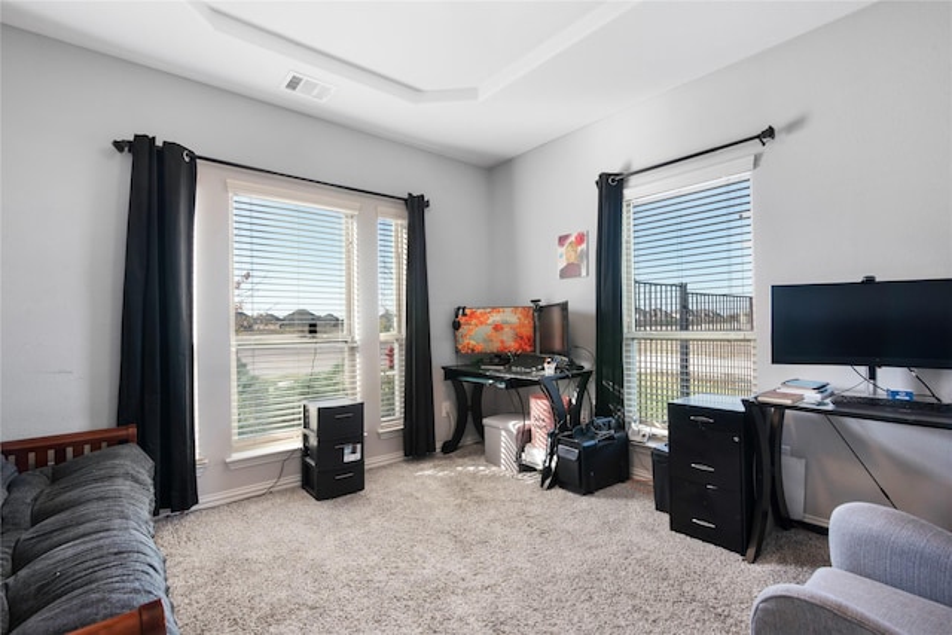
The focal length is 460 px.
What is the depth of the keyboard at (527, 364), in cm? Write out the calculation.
Edge pixels: (509, 361), (544, 363)
Real size: about 27.7 cm
Size in pixels = sqrt((544 - 509)^2 + (363 - 361)^2) = 35 px
Depth = focal length * real size / size in pixels = 460 * 27.7 / 35 = 364.1 cm
